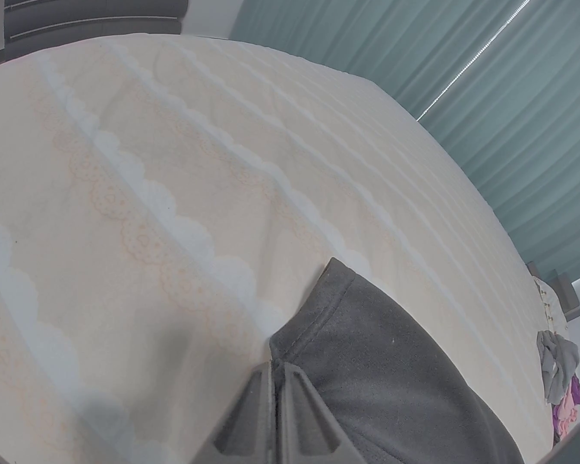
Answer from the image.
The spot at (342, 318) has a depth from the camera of 11 cm.
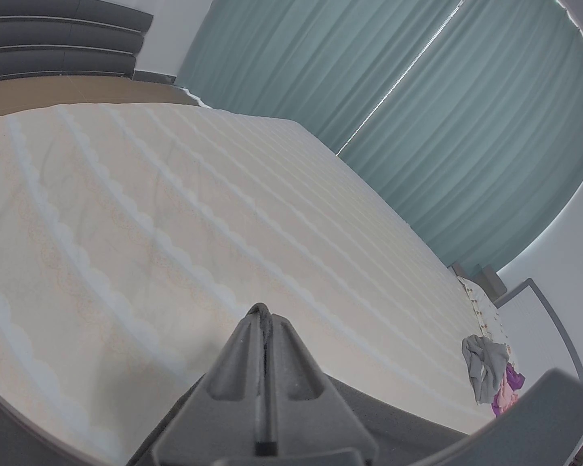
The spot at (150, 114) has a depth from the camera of 30 cm.
